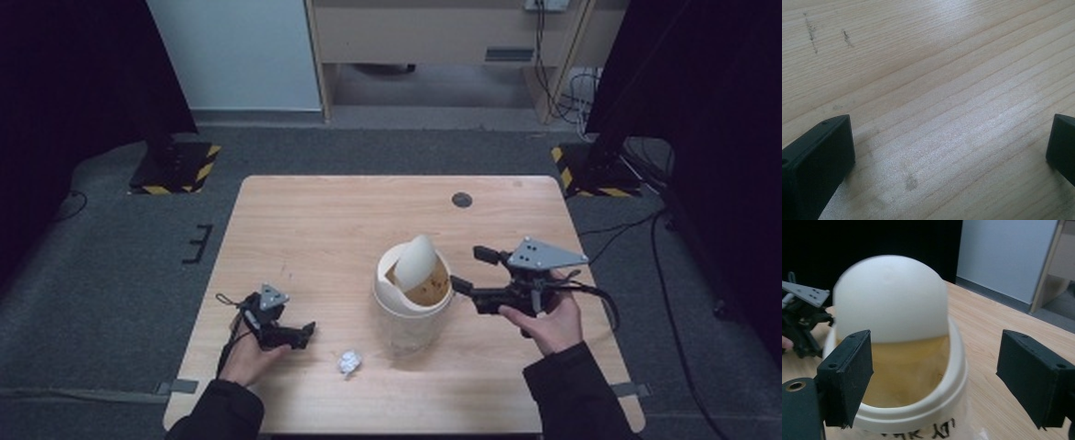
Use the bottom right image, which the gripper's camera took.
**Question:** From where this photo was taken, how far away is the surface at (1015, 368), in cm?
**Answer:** 8.8

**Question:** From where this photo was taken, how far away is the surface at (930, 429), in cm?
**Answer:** 15.8

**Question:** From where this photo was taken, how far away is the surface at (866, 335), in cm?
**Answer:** 9.2

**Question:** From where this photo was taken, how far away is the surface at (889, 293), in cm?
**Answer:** 14.5

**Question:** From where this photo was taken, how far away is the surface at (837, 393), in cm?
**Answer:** 6.6

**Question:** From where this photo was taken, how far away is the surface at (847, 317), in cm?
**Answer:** 14.7

